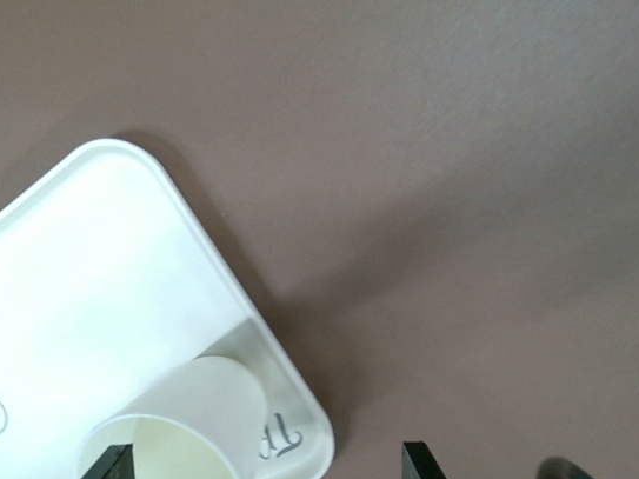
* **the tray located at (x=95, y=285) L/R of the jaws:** Left.
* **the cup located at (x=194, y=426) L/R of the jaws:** Left.
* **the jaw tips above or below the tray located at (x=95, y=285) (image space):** Below.
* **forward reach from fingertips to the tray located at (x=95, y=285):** 0.10 metres.
